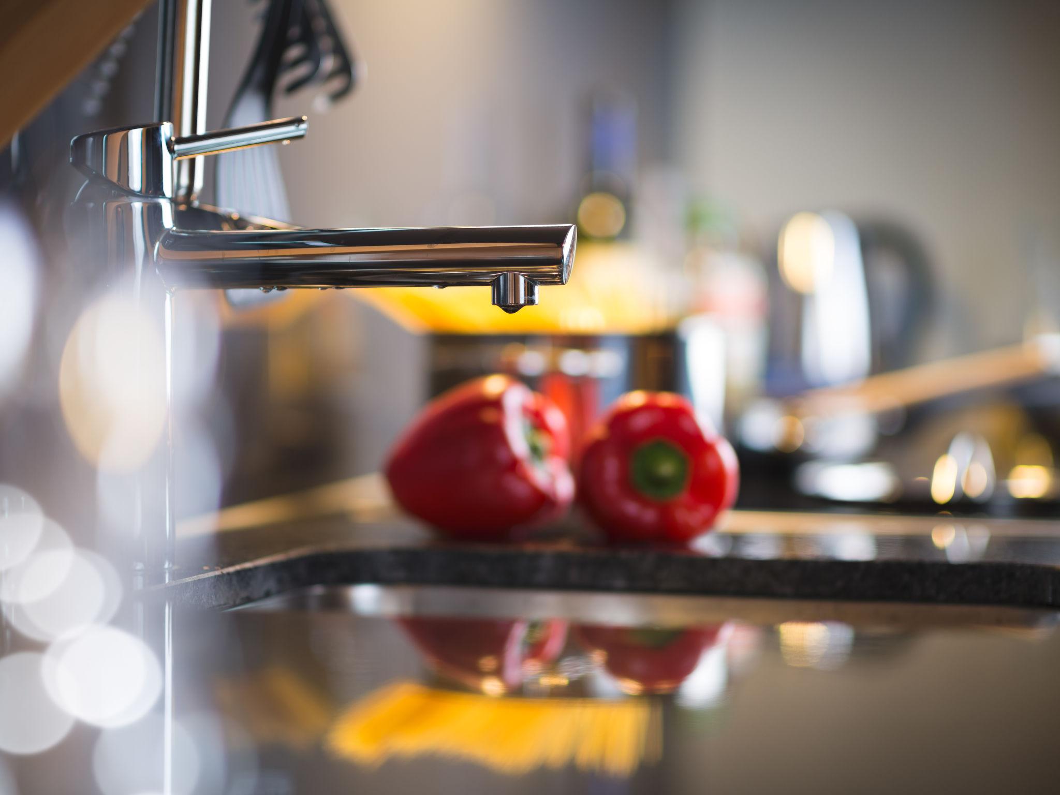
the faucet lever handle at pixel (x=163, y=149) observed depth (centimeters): 76.3
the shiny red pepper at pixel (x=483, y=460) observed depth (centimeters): 98.7
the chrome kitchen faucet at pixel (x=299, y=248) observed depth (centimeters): 76.5
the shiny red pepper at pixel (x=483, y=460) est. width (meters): 0.088
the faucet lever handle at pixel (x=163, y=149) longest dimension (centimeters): 10.1
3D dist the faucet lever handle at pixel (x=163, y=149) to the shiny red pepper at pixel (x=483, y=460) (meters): 0.296
